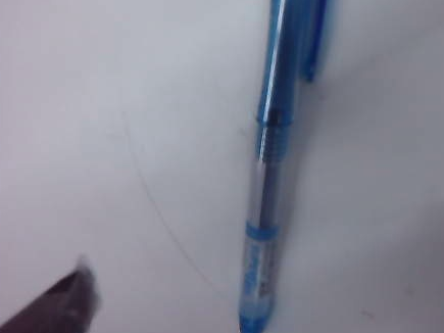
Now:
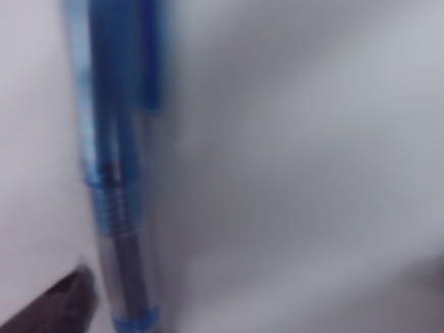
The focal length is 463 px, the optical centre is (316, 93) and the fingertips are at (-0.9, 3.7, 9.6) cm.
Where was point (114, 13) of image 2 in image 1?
[300, 7]
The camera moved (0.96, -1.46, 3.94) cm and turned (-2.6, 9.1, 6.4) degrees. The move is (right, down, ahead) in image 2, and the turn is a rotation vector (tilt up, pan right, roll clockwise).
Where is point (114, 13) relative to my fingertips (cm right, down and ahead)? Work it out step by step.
Match in image 1: (300, 7)
Lens distortion: small
With the camera's turn undone = (300, 7) rotated by (2.6, -9.1, -6.4) degrees = (214, -10)
Shift in x = 214 - 114 = 100 px
Pixels from centre = 214 - 316 = -102 px
Depth = (focal length * move right - pixels from centre * move ahead) / shift = (463 * 0.96 - (-102) * 3.94) / 100 = (444.48 - (-401.88)) / 100 = 846.36 / 100 = 8.5 cm
Right of the camera = (x - centre x) * depth / focal length = (114 - 316) * 8.5 / 463 = -3.7 cm
Down from the camera = (y - centre y) * depth / focal length = (13 - 93) * 8.5 / 463 = -1.5 cm
Offset = (right, down, depth) - fingertips = (-3.7, -1.5, 8.5) - (-0.9, 3.7, 9.6) = (-2.8, -5.2, -1.1) cm
Is that point where the fingertips would close? no
